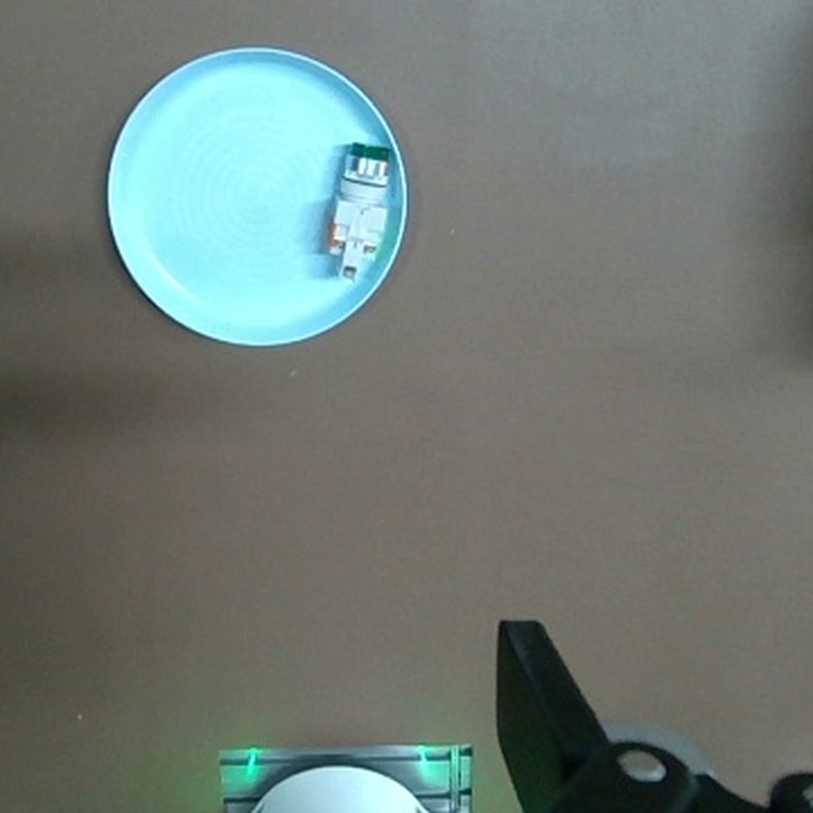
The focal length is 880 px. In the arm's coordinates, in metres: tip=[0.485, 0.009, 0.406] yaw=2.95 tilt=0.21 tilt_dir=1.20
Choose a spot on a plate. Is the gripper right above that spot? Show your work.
Plate: pixel (258, 199)
Spot straight below the gripper: (305, 224)
Offset right in the image: about -0.030 m
Offset up in the image: about 0.017 m
Image right, in the arm's axes = (cos(yaw), sin(yaw)) = (cos(2.95), sin(2.95)) = (-0.982, 0.190)
Image up, in the arm's axes = (-sin(yaw), cos(yaw)) = (-0.190, -0.982)
Move = offset right * image right + offset up * image up = -0.030 * (-0.982, 0.190) + 0.017 * (-0.190, -0.982) = (0.026, -0.022) m
Goal = tip + move = (0.485, 0.009) + (0.026, -0.022) = (0.511, -0.013) m
Length of the move = sqrt(0.026^2 + (-0.022)^2) = 0.034 m
Lined up (within 0.02 m)? 0.034 >= 0.02, so no
